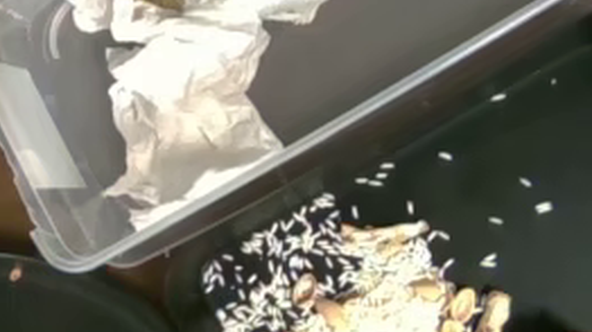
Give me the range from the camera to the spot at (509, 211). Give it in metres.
roughly 0.407 metres

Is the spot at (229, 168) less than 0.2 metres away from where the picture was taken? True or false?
false

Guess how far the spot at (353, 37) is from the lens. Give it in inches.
roughly 16.4 inches

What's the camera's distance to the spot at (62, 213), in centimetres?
roughly 35.3 centimetres

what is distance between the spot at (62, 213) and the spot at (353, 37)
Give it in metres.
roughly 0.186 metres

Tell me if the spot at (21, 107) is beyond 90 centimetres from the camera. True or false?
false

